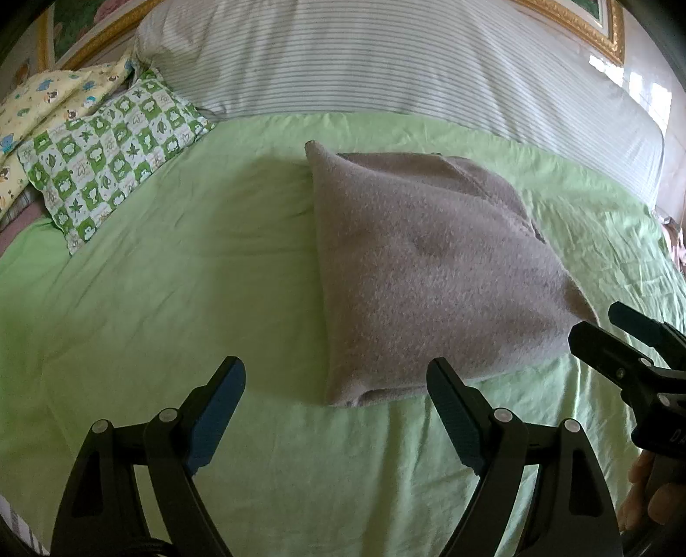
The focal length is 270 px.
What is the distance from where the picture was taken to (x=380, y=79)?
0.387 metres

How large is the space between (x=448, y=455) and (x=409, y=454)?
0.030m

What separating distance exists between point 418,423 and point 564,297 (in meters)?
0.168

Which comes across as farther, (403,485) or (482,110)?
(482,110)

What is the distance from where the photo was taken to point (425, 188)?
0.234 meters

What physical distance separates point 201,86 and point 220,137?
13.8cm

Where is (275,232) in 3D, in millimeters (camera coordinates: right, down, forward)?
(-74, -50, 286)

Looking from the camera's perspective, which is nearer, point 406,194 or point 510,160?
point 406,194

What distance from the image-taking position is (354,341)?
0.164m

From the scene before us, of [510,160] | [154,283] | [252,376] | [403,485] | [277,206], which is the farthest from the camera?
[510,160]

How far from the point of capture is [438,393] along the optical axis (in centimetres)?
9.5

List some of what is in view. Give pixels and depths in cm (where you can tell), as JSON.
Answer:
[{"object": "light green sheet", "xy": [189, 273], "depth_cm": 25.0}, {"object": "grey-brown knitted sweater", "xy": [433, 273], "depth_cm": 18.4}, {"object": "green-and-white checked pillow", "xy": [110, 169]}]

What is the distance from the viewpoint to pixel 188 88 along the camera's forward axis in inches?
14.48

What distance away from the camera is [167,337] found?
0.663ft

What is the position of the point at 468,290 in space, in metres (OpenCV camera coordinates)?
(0.091, 0.008, 0.180)

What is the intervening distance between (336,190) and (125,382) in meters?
0.267

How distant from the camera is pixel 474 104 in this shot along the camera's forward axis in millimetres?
397

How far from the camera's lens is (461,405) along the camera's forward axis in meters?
0.076
